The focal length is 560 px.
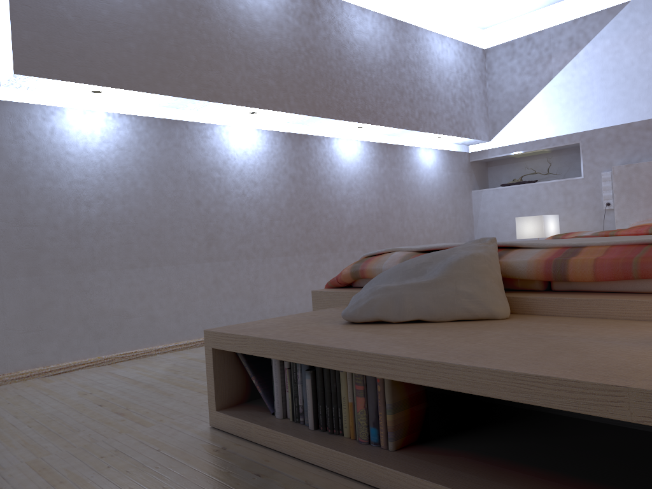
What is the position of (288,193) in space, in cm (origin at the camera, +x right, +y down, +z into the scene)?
(-25, -34, 377)

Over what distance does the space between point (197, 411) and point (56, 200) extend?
144 cm

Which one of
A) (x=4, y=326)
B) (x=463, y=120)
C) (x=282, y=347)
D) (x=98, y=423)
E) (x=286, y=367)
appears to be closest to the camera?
(x=282, y=347)

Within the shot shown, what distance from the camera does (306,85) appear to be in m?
3.61

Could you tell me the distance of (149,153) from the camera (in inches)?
122

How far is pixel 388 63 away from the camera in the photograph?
4.17 m

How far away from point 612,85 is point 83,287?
3972 mm

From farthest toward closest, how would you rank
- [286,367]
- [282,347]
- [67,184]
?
[67,184]
[286,367]
[282,347]

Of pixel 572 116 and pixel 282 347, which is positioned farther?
pixel 572 116

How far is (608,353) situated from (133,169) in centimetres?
259

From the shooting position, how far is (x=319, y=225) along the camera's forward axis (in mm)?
3942

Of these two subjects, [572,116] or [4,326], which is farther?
[572,116]

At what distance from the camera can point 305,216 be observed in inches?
152

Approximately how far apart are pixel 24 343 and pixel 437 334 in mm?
2103

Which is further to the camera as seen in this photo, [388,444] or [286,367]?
[286,367]

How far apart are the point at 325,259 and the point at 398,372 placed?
2.78m

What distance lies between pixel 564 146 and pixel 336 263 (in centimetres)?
228

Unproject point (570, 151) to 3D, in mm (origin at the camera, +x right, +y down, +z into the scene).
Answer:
(2103, -803, 4863)

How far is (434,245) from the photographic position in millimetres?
2312

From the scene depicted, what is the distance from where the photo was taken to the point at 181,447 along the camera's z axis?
5.26ft

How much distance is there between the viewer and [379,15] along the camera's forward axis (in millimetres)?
4129

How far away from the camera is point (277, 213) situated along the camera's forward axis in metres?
3.69

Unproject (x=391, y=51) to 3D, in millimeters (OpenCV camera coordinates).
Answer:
(485, -1437, 4199)
